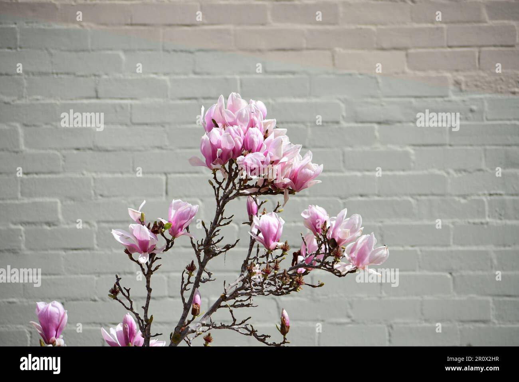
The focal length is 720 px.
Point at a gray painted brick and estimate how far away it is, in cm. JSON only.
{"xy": [454, 259], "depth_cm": 227.1}
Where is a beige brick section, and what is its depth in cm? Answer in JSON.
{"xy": [370, 60], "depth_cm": 230.9}
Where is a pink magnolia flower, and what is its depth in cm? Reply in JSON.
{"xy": [363, 254], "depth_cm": 132.9}
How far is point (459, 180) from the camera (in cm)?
228.4
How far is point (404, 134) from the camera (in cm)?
229.8
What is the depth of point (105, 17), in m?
2.298
